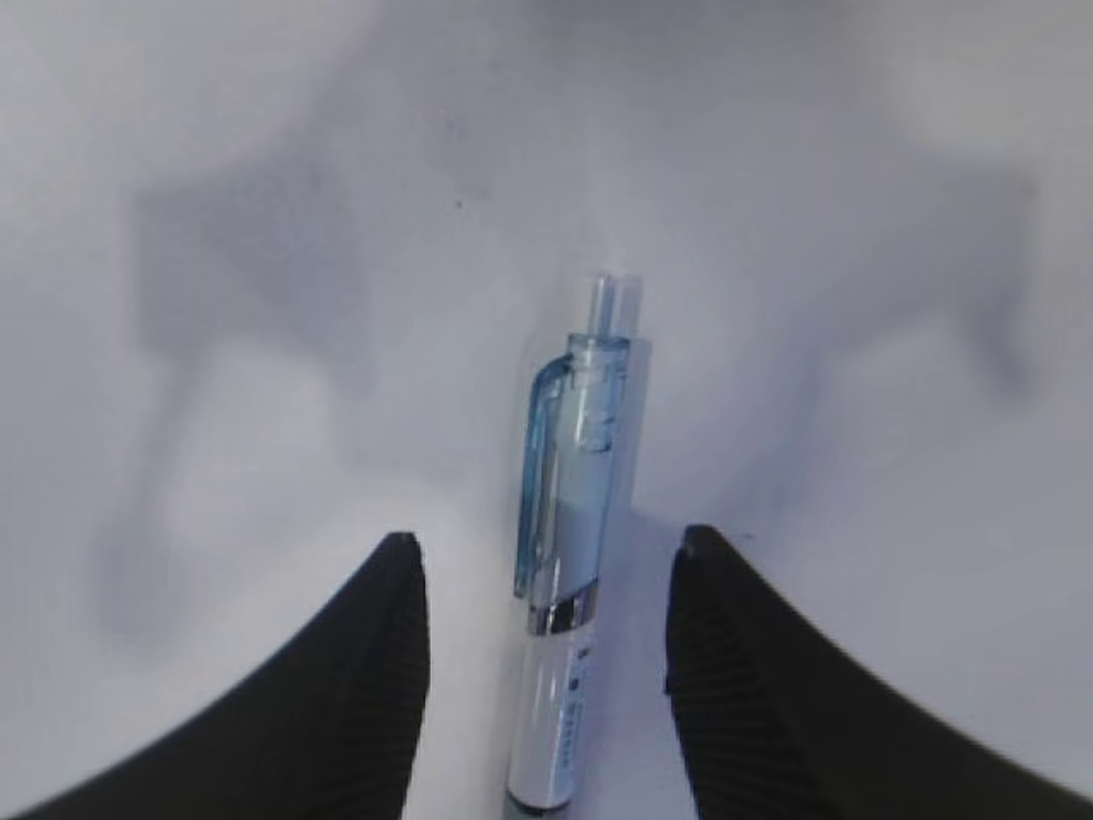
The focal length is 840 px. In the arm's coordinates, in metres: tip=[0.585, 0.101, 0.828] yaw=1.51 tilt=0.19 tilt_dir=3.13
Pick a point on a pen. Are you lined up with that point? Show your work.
Pen: at (569, 583)
Where the gripper would land: (540, 493)
Gap right in the picture ≈ 0.005 m
Gap up in the picture ≈ -0.016 m
Picture right, in the arm's axes = (cos(yaw), sin(yaw)) = (cos(1.51), sin(1.51)) = (0.061, 0.998)
Picture up, in the arm's axes = (-sin(yaw), cos(yaw)) = (-0.998, 0.061)
Move = gap right × picture right + gap up × picture up = 0.005 × (0.061, 0.998) + (-0.016) × (-0.998, 0.061) = (0.016, 0.004) m
New position = tip + move = (0.585, 0.101) + (0.016, 0.004) = (0.601, 0.105) m
Distance to move = √(0.016² + 0.004²) = 0.016 m
Lined up (within 0.02 m)? 0.016 < 0.02, so yes
